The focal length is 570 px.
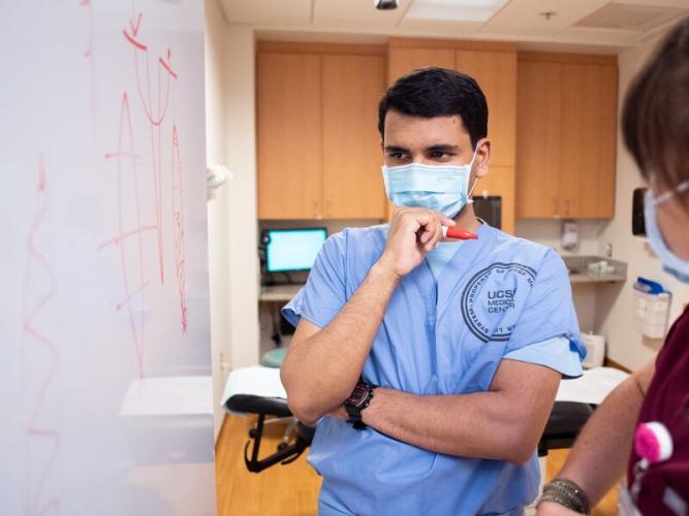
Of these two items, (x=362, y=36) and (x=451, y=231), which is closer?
(x=451, y=231)

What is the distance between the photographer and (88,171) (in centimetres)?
63

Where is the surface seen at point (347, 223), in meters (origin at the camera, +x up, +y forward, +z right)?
(0.27, 4.51, 0.03)

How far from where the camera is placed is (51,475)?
589 mm

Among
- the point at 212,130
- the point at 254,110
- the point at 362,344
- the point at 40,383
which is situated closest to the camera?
the point at 40,383

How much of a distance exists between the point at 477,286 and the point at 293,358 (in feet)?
1.20

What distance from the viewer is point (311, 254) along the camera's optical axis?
13.6ft

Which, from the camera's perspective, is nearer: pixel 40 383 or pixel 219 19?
pixel 40 383

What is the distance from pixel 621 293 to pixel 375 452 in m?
3.97

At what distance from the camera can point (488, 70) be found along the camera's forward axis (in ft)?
13.1

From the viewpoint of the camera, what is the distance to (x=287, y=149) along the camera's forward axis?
411 cm

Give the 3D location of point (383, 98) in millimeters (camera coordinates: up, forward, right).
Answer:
(332, 1182, 83)

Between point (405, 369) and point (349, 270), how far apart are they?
23 cm

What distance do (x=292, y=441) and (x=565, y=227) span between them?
9.17 ft

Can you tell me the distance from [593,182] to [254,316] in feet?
9.16

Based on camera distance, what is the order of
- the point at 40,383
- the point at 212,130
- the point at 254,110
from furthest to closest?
the point at 254,110
the point at 212,130
the point at 40,383

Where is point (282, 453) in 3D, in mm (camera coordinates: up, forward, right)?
(-809, 2379, -253)

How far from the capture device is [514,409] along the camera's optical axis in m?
0.96

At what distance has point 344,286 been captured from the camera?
3.73 ft

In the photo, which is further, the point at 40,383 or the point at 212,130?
the point at 212,130

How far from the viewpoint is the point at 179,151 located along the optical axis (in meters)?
1.06

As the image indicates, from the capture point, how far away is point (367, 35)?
3.95 meters

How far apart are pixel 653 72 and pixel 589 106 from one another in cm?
426
